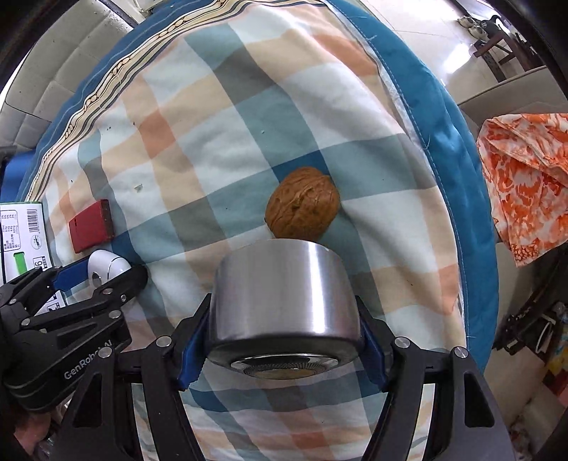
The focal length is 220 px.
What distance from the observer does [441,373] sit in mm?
60

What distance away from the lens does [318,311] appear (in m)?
0.077

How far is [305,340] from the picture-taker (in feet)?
0.235

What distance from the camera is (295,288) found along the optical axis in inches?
3.17

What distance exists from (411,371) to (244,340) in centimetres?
6.3

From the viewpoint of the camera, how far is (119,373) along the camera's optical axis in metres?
0.058

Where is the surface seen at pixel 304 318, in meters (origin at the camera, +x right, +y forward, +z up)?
(0.008, 0.074, -0.027)

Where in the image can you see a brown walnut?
(301, 204)

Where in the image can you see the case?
(106, 268)

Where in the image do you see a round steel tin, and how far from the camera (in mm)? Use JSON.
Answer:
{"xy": [284, 301], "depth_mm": 77}

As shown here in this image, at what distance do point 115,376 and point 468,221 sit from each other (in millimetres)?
214

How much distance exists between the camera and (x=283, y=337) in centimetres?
7.0

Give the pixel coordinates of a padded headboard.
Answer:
[52, 78]

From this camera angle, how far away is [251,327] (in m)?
0.073

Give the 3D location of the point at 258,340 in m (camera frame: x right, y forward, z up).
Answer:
(-0.008, 0.071, -0.035)

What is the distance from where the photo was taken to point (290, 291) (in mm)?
79
